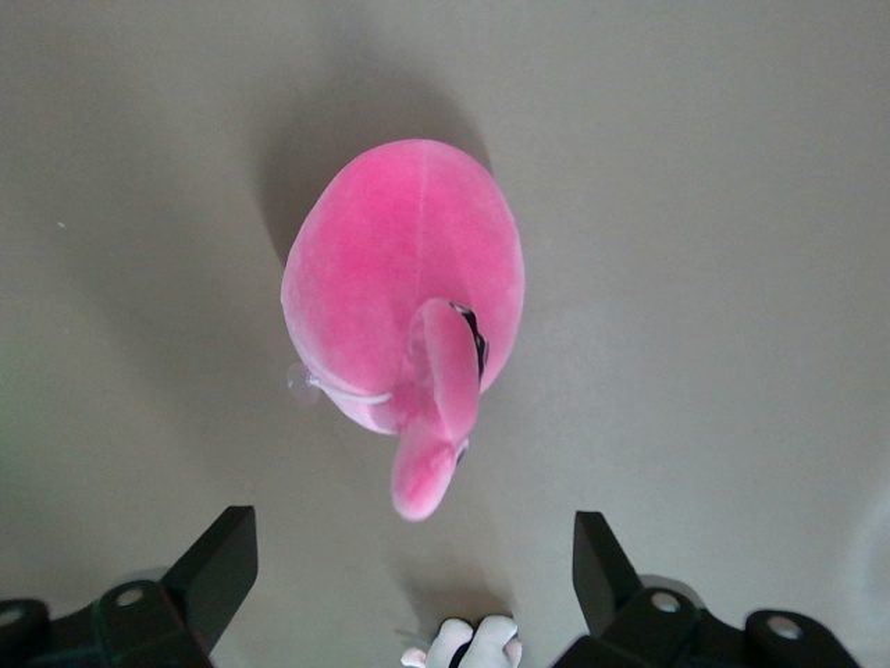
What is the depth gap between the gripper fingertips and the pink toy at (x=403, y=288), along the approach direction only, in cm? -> Around 10.9 centimeters.
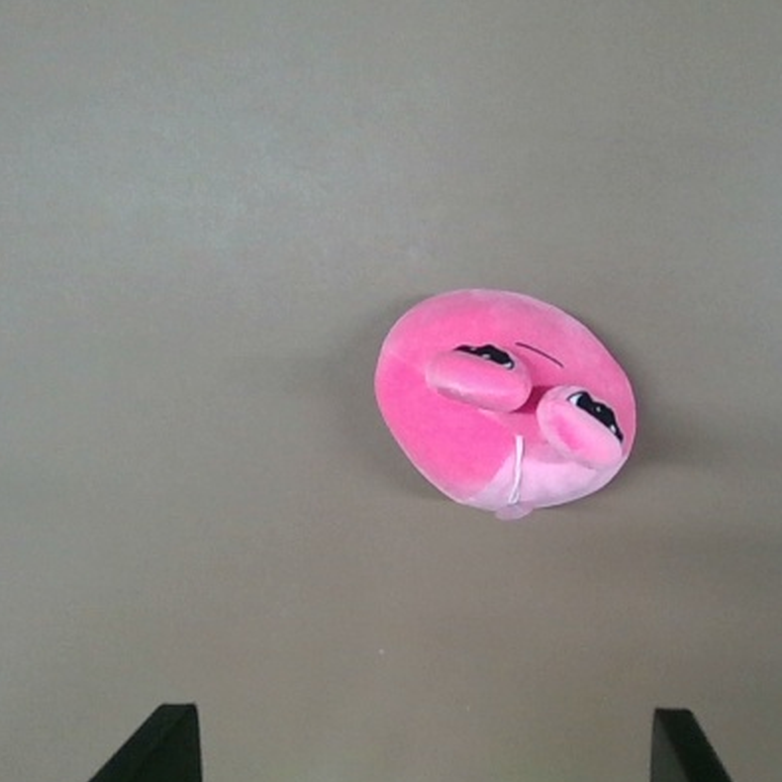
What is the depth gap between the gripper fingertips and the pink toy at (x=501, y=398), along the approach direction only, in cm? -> Around 28.0 centimeters.
